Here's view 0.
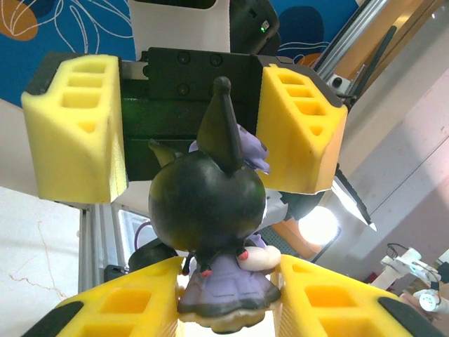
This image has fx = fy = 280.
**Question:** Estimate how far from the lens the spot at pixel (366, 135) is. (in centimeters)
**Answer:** 188.7 cm

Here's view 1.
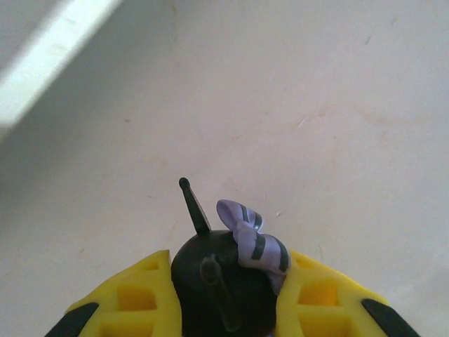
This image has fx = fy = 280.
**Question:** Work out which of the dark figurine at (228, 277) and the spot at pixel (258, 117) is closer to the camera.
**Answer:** The dark figurine at (228, 277)

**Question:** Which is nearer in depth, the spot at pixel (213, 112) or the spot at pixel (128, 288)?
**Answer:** The spot at pixel (128, 288)

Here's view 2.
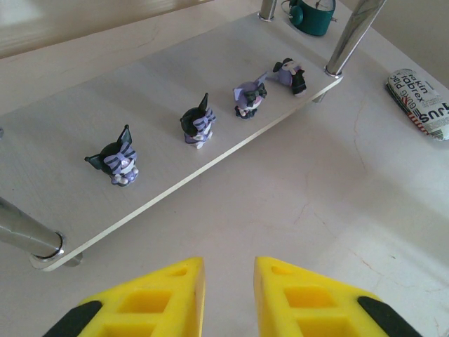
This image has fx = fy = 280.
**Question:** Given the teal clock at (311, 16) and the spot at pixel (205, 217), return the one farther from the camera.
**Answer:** The teal clock at (311, 16)

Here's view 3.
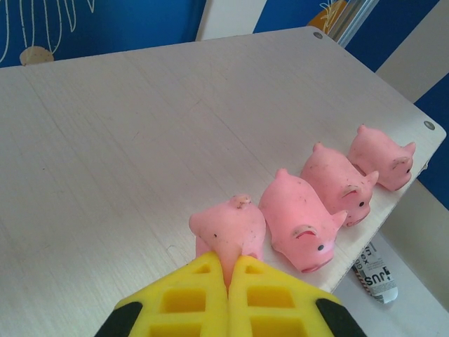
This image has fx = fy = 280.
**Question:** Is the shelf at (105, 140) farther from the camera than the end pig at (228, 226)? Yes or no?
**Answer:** Yes

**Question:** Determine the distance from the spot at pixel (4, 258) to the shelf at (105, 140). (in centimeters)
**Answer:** 6.7 cm

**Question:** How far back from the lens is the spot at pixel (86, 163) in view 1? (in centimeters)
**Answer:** 15.8 cm

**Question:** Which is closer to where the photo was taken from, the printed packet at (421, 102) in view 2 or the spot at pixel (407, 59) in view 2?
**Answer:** The printed packet at (421, 102) in view 2

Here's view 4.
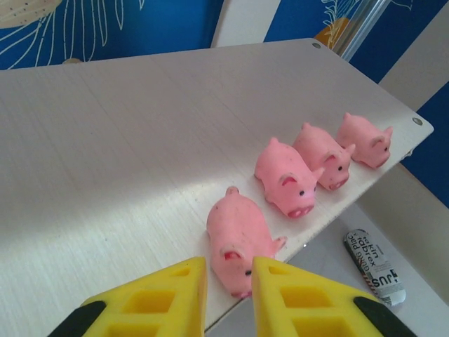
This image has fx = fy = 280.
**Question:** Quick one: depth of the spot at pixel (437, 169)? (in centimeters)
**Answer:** 62.0 cm

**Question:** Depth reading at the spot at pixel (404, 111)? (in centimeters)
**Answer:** 32.3 cm

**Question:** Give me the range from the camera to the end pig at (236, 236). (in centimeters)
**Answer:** 12.4 cm

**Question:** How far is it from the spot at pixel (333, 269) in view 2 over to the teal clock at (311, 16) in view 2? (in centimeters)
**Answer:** 48.8 cm

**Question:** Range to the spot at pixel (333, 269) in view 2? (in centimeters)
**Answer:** 36.3 cm

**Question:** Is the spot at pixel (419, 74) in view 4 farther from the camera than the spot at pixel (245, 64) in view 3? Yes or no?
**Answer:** Yes

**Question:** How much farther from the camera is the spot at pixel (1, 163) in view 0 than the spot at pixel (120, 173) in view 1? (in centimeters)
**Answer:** 38.6 cm

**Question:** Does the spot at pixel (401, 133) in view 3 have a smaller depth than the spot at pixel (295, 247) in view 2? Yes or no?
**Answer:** Yes

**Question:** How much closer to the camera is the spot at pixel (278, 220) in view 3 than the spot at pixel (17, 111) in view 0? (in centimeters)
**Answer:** 37.7 cm

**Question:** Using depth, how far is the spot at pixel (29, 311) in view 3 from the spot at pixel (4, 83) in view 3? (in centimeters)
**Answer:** 11.7 cm

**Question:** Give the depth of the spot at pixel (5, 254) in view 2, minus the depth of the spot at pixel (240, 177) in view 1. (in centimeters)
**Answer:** 18.0 cm

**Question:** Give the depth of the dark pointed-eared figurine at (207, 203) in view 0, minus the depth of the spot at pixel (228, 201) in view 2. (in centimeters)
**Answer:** -32.3 cm

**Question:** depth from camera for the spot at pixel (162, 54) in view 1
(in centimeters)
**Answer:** 15.1 cm

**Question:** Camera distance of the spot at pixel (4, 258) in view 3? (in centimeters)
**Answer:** 10.0 cm

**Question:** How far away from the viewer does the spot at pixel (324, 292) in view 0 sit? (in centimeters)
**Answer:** 7.1 cm

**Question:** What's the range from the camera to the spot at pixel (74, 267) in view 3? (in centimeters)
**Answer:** 10.5 cm

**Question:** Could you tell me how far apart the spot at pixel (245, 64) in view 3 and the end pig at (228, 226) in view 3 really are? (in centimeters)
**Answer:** 17.8 cm

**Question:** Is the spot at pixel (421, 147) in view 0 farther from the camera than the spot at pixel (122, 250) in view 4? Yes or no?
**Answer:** Yes

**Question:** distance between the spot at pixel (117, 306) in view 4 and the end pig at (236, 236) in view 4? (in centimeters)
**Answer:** 6.9 cm

